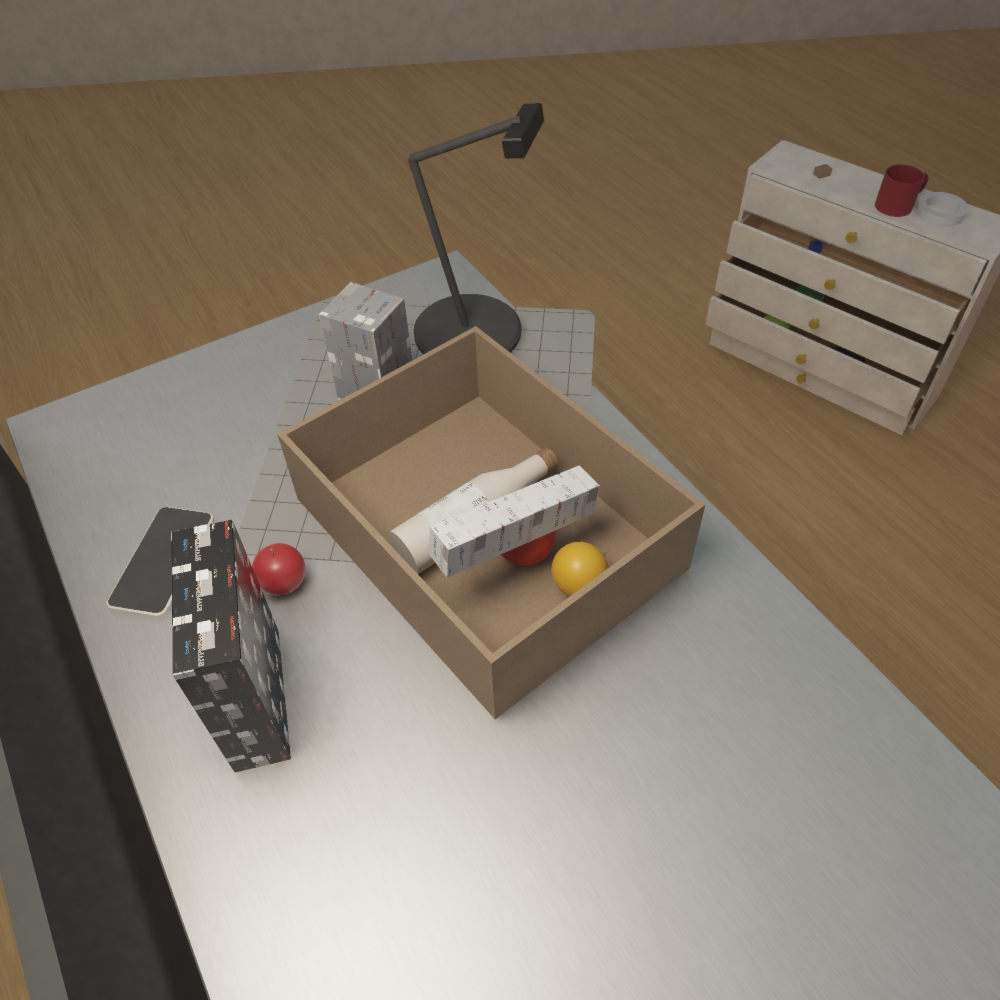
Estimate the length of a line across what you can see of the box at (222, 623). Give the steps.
Real size ~ 25.6 cm
Endpoints: (212, 523), (237, 771)
Apparent size = sqrt((237 - 212)**2 + (771 - 523)**2) = 249 px
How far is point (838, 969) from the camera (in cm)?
77.8
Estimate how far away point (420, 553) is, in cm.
101.4
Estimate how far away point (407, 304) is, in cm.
138.6
